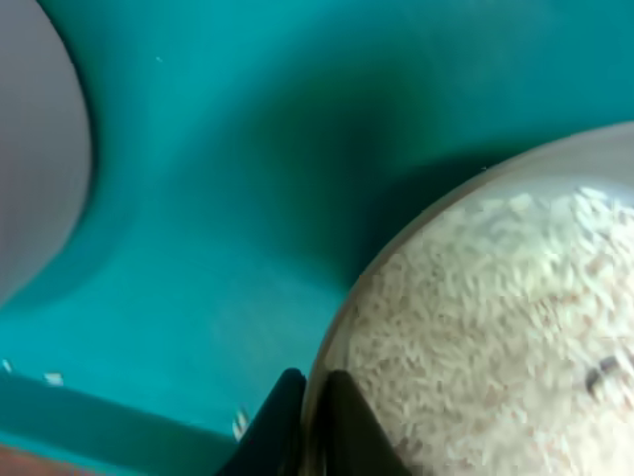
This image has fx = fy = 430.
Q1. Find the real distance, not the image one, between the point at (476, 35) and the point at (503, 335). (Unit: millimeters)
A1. 75mm

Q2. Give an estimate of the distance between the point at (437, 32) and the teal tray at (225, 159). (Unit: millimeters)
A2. 63mm

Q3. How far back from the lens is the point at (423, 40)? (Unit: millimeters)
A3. 103mm

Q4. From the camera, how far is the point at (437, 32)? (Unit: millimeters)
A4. 102mm

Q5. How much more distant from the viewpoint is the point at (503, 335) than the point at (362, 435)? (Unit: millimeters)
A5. 46mm

